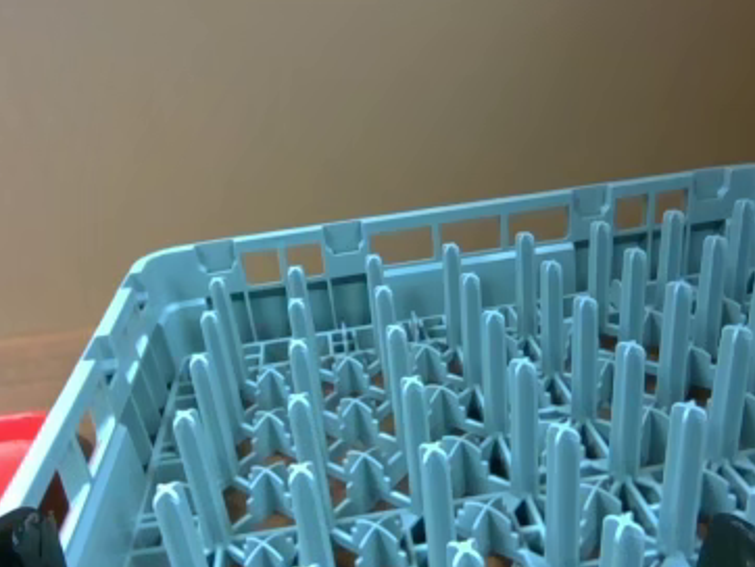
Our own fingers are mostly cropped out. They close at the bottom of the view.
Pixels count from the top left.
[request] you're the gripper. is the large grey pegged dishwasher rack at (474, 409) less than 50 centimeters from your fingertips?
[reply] yes
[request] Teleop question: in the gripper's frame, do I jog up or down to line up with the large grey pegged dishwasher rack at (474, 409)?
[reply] down
